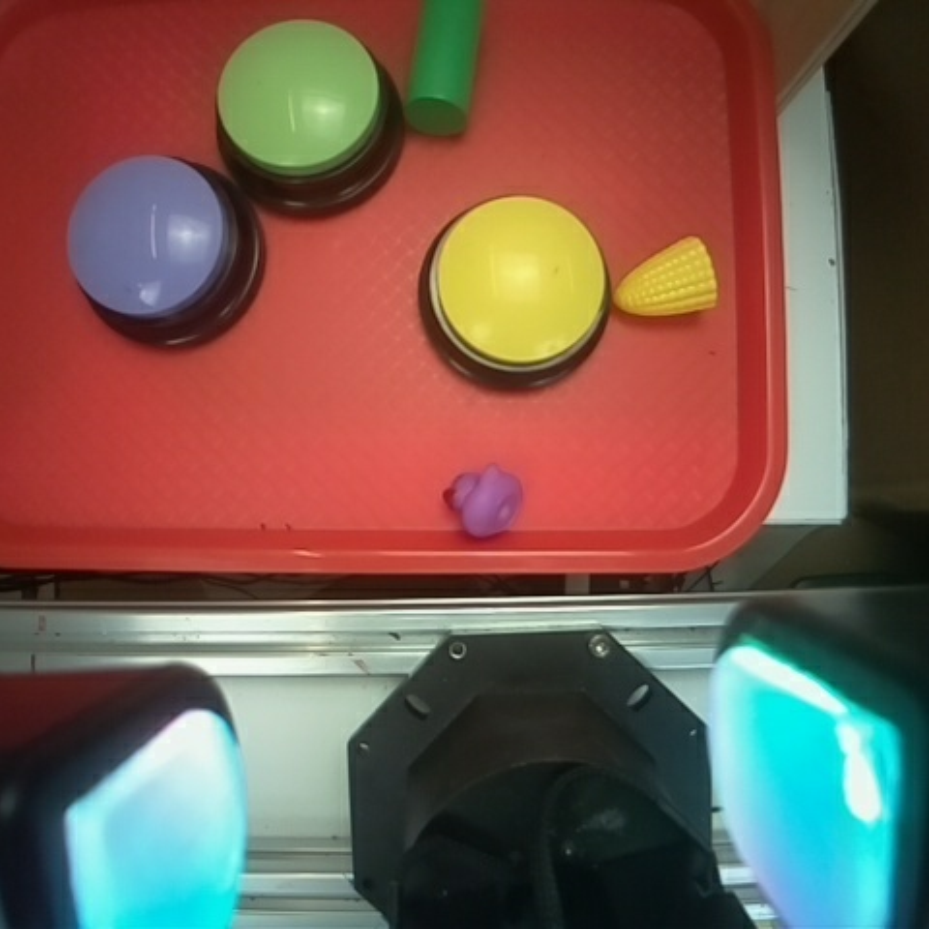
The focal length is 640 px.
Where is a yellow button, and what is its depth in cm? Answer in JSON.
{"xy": [515, 289], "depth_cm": 27.7}
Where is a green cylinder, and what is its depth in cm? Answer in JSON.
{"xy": [444, 66], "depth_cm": 28.9}
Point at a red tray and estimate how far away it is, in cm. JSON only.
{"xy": [339, 467], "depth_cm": 30.3}
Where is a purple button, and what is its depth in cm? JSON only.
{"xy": [153, 237], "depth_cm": 26.9}
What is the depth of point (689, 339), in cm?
30.9
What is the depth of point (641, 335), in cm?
30.9
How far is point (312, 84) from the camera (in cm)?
27.5
